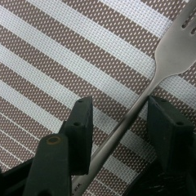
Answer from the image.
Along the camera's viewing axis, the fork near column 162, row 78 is 104 millimetres out.
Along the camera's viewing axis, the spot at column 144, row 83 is 109 millimetres out.
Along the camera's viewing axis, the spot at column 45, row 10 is 115 millimetres out.
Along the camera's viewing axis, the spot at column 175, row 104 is 107 millimetres out.
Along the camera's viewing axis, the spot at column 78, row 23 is 112 millimetres out.
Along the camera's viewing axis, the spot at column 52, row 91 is 124 millimetres out.
